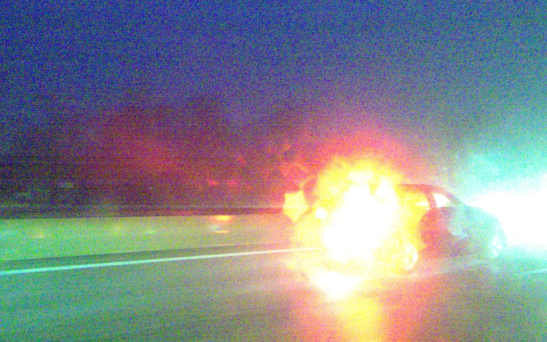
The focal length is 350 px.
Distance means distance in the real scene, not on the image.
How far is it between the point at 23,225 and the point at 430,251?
327 inches

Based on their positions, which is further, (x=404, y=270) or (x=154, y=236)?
(x=154, y=236)

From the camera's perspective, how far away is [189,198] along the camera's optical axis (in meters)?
30.8

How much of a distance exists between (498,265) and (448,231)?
1.16 meters

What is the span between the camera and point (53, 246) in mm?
7284

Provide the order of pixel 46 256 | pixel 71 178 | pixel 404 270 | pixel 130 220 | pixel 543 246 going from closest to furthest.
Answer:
1. pixel 404 270
2. pixel 46 256
3. pixel 130 220
4. pixel 543 246
5. pixel 71 178

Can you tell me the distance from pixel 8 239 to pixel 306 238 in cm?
613

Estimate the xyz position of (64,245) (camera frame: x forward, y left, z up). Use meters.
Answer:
(7.41, 4.48, -1.54)

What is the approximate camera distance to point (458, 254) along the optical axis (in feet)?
27.0

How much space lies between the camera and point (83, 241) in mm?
7620

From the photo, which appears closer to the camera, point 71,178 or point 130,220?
point 130,220

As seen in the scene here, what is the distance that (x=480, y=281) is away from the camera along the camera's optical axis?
5.89 m

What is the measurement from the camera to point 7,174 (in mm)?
23861

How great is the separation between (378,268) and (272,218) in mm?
2451

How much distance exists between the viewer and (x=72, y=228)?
7.61 meters

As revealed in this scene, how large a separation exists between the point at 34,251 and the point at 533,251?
38.1 ft

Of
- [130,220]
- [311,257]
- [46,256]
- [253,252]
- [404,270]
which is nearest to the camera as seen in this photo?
[253,252]

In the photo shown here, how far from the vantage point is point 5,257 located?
6827 millimetres

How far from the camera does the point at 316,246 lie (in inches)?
213

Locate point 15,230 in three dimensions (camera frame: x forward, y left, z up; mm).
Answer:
(7086, 5297, -1184)

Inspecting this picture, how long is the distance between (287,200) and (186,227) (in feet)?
14.4

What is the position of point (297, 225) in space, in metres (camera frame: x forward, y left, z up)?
(5.27, -0.35, -0.79)

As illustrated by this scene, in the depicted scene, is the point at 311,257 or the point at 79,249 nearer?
the point at 311,257
